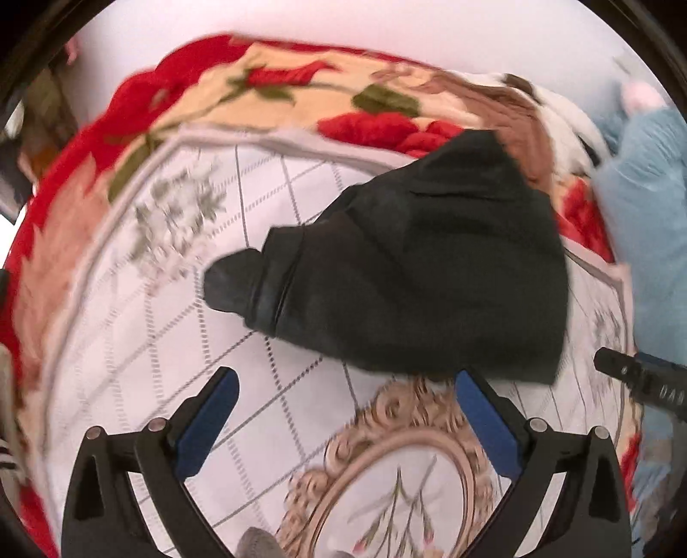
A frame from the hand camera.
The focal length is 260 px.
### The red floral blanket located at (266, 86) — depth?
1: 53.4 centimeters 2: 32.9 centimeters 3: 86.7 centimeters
2

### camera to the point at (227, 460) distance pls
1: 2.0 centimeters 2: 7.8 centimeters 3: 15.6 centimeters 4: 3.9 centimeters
3

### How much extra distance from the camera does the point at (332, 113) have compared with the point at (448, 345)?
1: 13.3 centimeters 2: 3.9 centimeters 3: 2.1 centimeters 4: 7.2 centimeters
1

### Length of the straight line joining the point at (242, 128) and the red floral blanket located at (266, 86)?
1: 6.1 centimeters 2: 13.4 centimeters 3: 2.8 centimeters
2

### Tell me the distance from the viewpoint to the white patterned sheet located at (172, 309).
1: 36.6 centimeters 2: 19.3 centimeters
2

